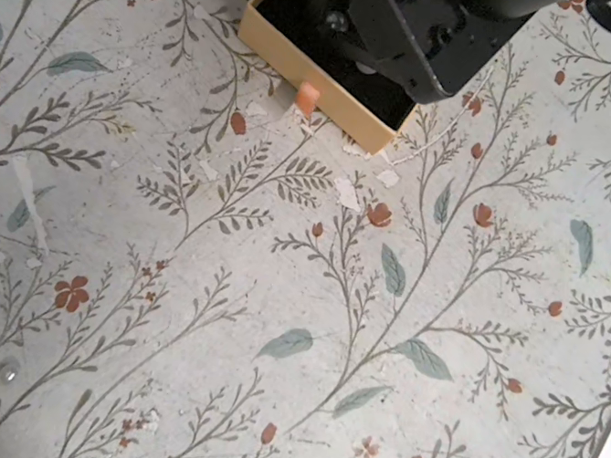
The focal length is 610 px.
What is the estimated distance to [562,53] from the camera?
13.64 inches

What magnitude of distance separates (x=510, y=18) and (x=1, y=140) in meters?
0.208

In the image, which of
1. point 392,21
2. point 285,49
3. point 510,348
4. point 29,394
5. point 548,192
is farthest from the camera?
point 548,192

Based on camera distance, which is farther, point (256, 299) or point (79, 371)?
point (256, 299)

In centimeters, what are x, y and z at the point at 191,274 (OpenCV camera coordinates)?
(-5.0, 1.8, 27.2)

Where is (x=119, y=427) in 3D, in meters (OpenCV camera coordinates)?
(-0.075, 0.074, 0.255)

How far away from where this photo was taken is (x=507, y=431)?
0.987ft

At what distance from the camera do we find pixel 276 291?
281 mm

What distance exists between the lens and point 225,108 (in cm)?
28.8

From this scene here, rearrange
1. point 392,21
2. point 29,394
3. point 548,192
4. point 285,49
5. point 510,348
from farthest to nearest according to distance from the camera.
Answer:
point 548,192
point 510,348
point 285,49
point 29,394
point 392,21

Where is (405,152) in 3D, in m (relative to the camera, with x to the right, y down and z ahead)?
(0.050, -0.037, 0.309)

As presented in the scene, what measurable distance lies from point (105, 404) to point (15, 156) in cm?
10.4

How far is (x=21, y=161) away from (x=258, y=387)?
0.446ft

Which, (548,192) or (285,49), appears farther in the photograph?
(548,192)

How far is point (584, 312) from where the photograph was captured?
323 mm

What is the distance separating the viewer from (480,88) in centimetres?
32.8

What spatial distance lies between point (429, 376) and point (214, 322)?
0.103 metres

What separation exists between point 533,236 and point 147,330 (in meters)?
0.197

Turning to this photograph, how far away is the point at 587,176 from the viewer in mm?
337

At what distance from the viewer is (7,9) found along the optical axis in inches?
10.53

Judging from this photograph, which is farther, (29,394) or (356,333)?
(356,333)

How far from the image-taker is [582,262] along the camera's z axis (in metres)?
0.327

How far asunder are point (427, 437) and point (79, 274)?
16.9 cm
